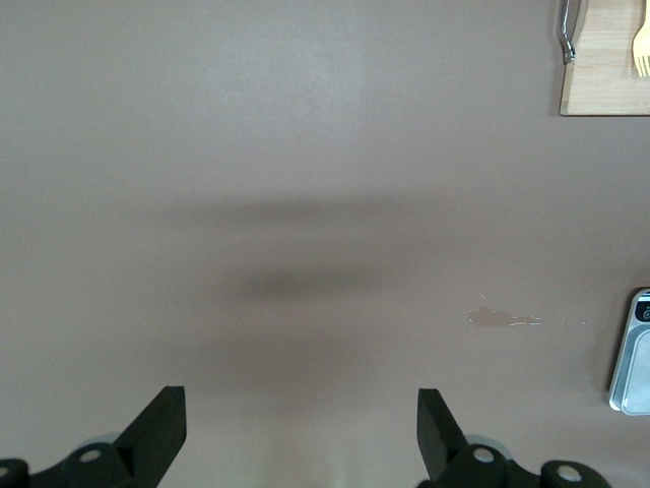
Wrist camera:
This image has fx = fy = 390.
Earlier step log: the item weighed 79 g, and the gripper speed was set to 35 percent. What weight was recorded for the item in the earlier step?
79 g

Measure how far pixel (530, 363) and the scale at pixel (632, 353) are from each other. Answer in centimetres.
13.7 cm

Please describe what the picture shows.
The picture shows a grey surface with a small patch of spilled liquid, part of a wooden board with a metal handle and a fork on it, a pale device or container with a black panel at the right edge, and two black gripper jaws at the bottom.

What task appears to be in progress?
Unclear; possibly cleaning up a spill.

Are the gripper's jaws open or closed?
The gripper's jaws are open.

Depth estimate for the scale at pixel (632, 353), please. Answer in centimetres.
56.5 cm

